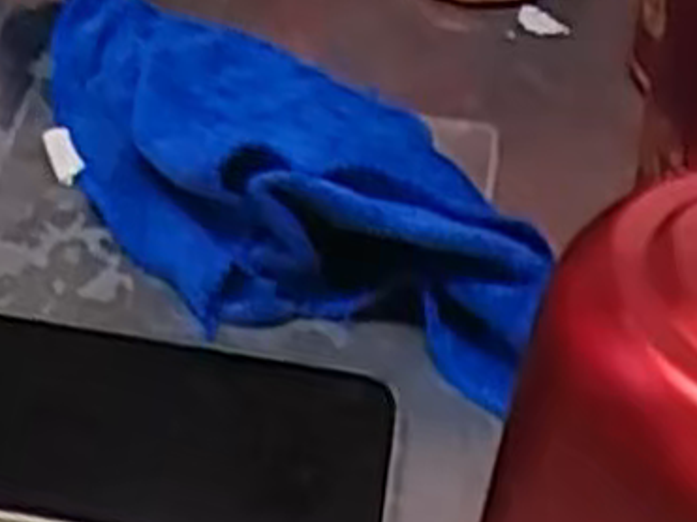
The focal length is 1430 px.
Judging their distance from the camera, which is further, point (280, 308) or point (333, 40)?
point (333, 40)

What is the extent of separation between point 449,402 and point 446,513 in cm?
4.6

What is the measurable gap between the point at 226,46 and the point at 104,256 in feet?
0.318

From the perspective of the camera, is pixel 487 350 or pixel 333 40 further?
pixel 333 40

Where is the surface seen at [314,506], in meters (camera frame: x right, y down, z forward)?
(-0.009, 0.066, 0.390)

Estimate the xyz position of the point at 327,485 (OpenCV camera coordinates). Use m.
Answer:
(-0.006, 0.061, 0.397)

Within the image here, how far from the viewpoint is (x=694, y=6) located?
0.498 m

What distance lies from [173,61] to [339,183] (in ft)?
0.329

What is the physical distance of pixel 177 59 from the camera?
49.7 cm

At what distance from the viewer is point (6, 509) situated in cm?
37.8

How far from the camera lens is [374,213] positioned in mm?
431

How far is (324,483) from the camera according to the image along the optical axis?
0.397 meters

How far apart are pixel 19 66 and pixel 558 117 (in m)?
0.214

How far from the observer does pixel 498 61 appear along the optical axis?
0.591 meters

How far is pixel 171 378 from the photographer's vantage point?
0.419 metres

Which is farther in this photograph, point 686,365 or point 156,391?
point 156,391

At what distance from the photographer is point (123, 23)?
0.520 metres

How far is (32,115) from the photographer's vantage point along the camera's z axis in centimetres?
51.4

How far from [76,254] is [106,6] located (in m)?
0.116

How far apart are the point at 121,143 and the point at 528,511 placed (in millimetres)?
242

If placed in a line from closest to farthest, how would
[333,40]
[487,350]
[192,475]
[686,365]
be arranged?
[686,365]
[192,475]
[487,350]
[333,40]

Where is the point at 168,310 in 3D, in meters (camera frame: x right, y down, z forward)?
(-0.058, 0.016, 0.457)

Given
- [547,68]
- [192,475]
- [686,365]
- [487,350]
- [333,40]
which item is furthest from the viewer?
[333,40]
